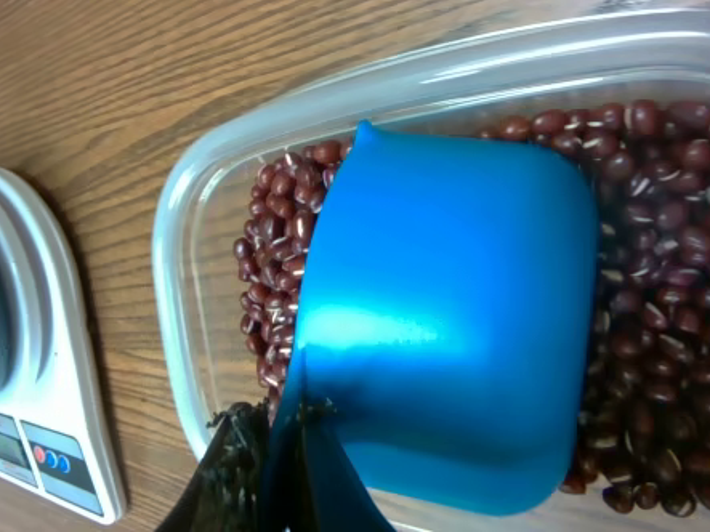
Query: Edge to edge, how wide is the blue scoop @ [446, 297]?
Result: 5.2cm wide.
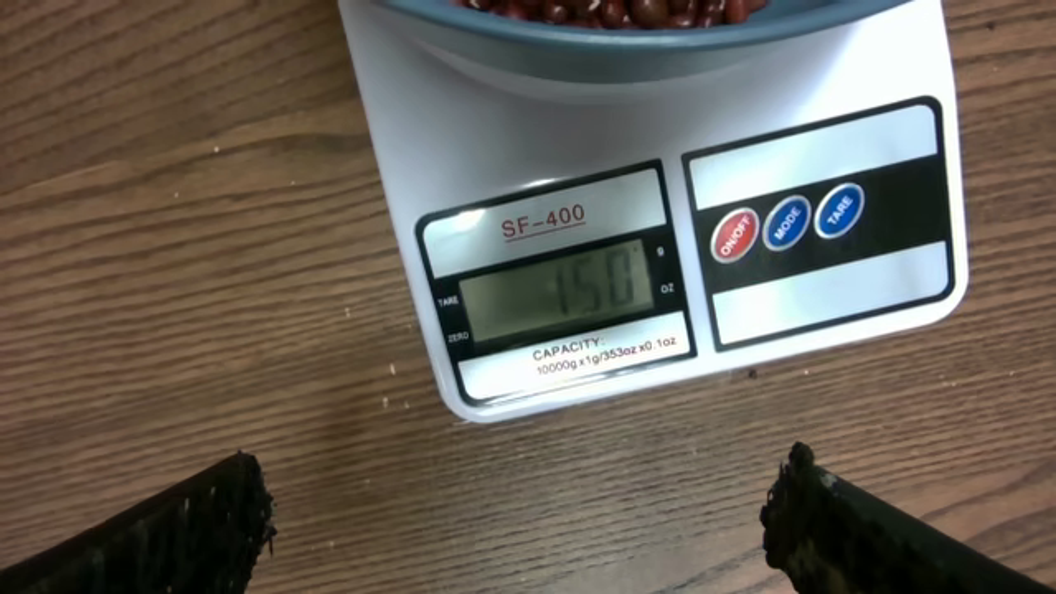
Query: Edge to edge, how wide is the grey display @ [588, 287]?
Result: 1.8cm wide.
